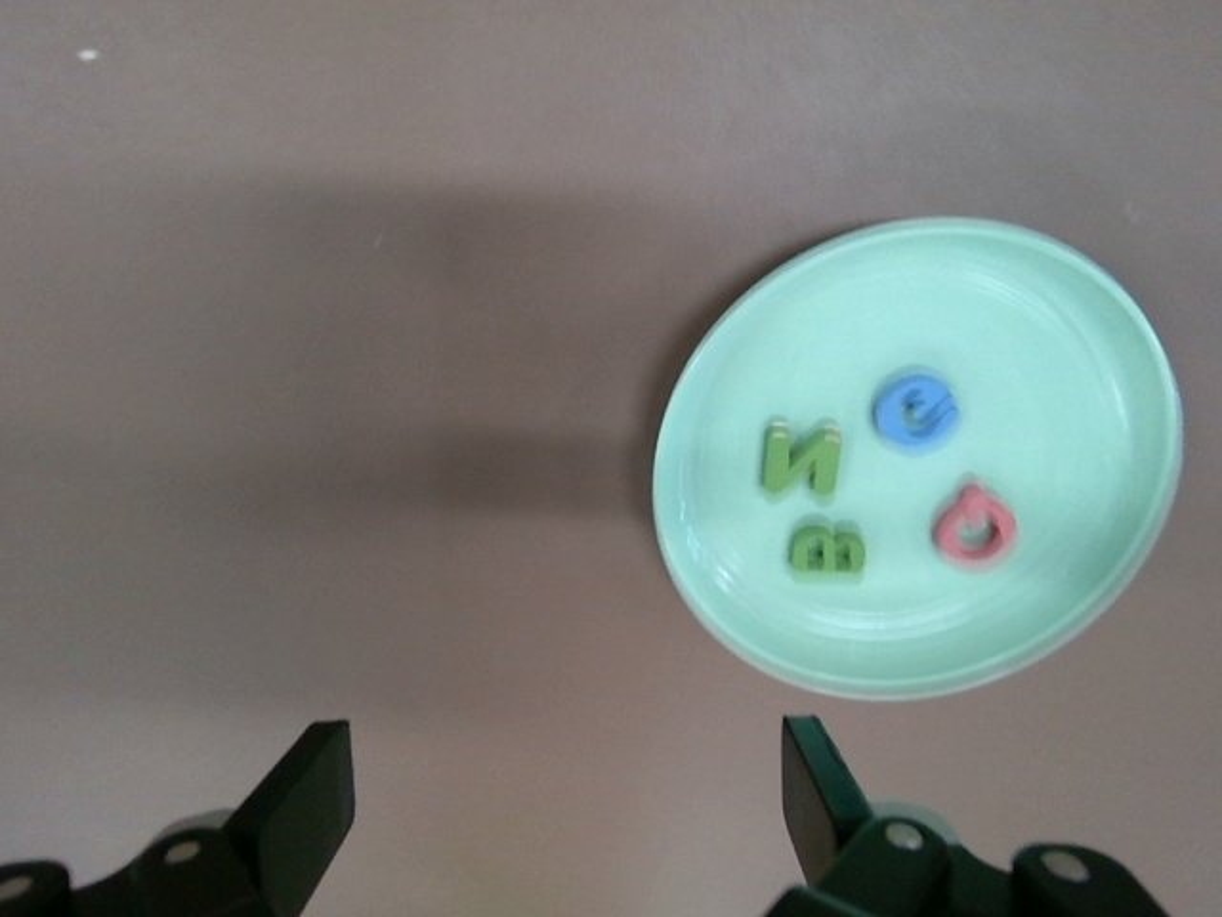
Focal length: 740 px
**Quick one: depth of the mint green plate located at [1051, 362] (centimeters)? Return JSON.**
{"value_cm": 29}

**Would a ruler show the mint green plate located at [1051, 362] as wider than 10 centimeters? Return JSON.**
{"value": true}

